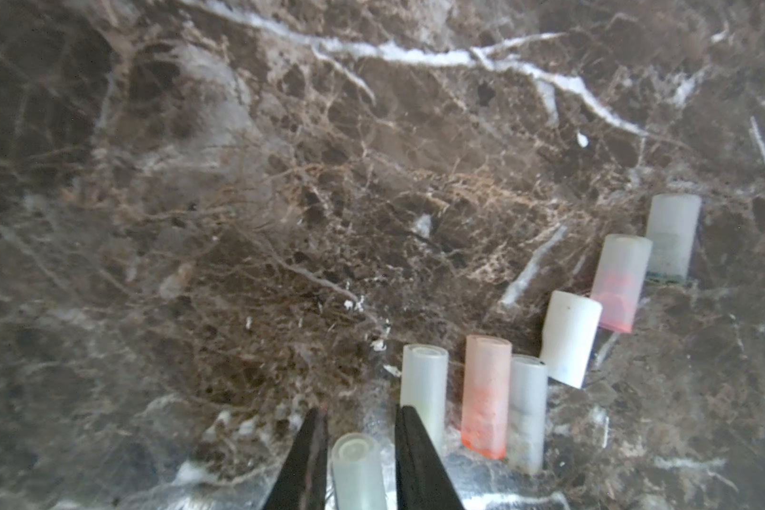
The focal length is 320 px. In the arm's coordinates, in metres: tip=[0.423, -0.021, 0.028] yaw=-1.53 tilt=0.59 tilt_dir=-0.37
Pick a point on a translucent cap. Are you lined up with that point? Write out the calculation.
Translucent cap: pixel (355, 477)
Going straight down, the gripper lands at: (350, 403)
Offset right in the image ~ 0.001 m
Offset up in the image ~ -0.019 m
Image right, in the arm's axes = (cos(yaw), sin(yaw)) = (cos(-1.53), sin(-1.53)) = (0.041, -0.999)
Image up, in the arm's axes = (-sin(yaw), cos(yaw)) = (0.999, 0.041)
Move = offset right * image right + offset up * image up = 0.001 * (0.041, -0.999) + (-0.019) * (0.999, 0.041) = (-0.019, -0.002) m
Target = tip + move = (0.423, -0.021) + (-0.019, -0.002) = (0.404, -0.023) m
Length of the move = sqrt((-0.019)**2 + (-0.002)**2) = 0.019 m
Lined up (within 0.02 m)? 0.019 < 0.02, so yes
